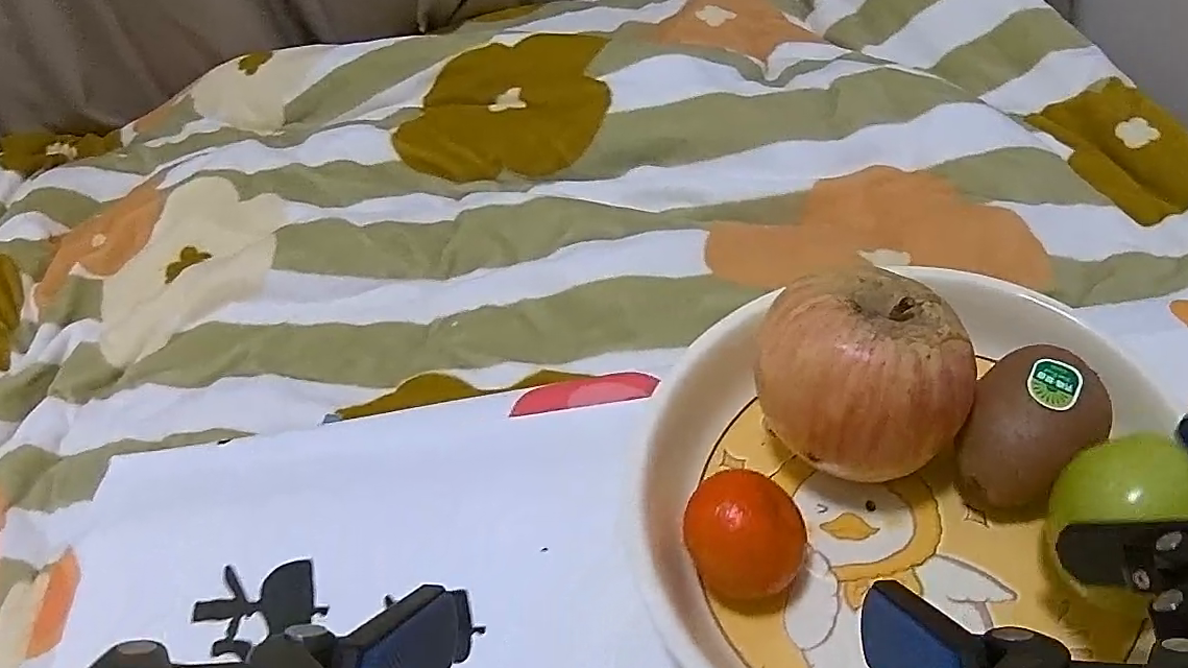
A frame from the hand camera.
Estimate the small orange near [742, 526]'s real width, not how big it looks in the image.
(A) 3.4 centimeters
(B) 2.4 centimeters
A
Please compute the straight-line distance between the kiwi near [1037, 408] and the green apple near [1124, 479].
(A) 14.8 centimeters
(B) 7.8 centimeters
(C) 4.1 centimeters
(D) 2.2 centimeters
C
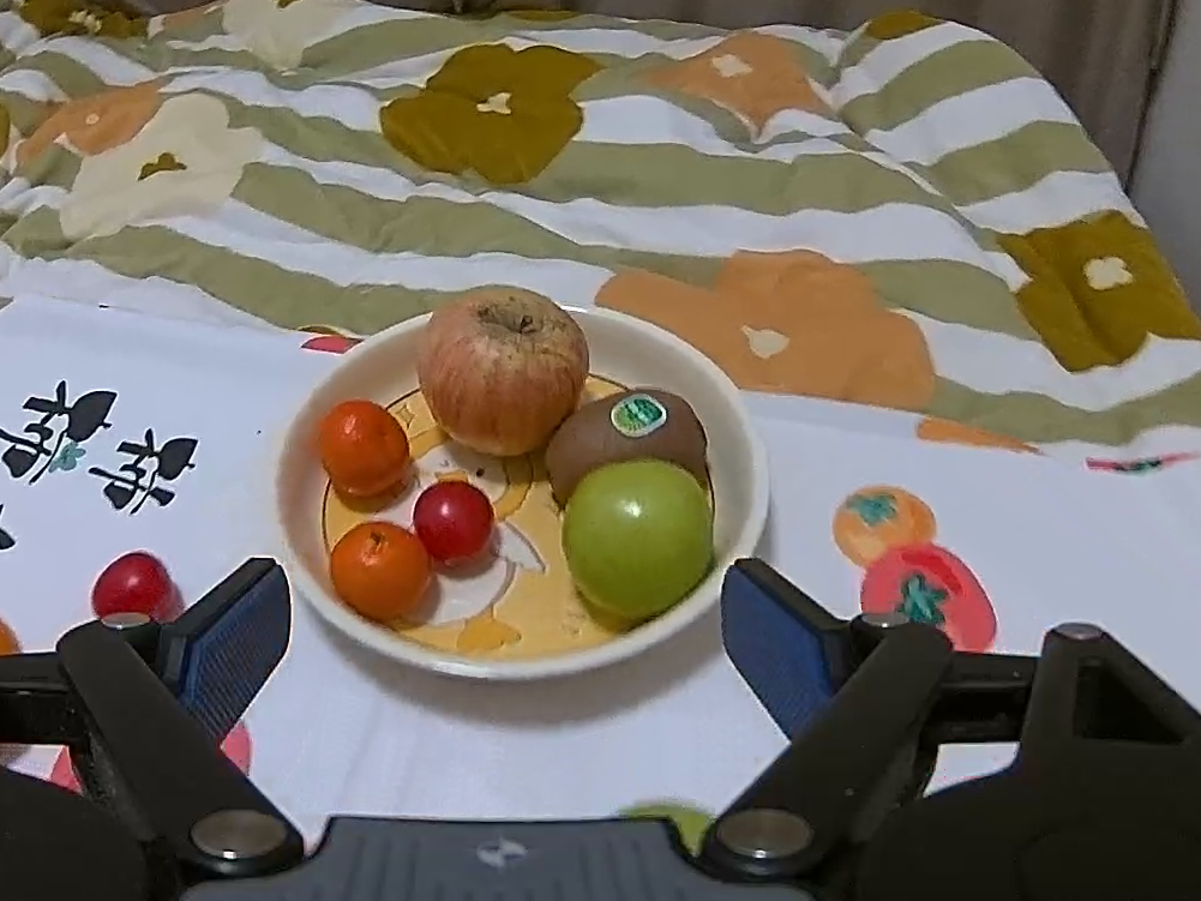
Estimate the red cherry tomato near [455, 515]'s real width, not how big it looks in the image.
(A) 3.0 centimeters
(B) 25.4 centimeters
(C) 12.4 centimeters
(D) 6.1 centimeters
A
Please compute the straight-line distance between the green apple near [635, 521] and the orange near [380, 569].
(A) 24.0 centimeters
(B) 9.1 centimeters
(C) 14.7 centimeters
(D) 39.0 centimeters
B
